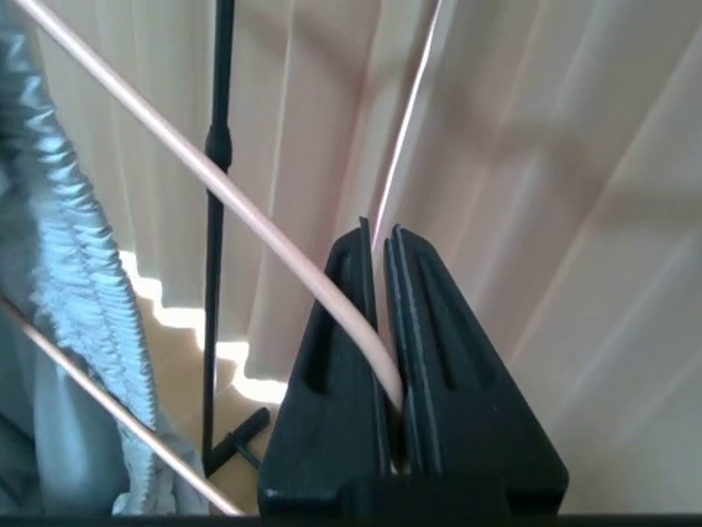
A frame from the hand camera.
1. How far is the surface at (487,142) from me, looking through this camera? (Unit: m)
0.613 metres
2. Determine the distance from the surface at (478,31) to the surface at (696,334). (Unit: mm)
473 millimetres
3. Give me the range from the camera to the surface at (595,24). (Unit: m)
0.493 metres
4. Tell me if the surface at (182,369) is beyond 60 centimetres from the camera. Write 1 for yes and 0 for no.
1
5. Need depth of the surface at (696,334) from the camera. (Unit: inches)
24.2 inches
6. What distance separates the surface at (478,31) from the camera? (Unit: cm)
54.6 centimetres
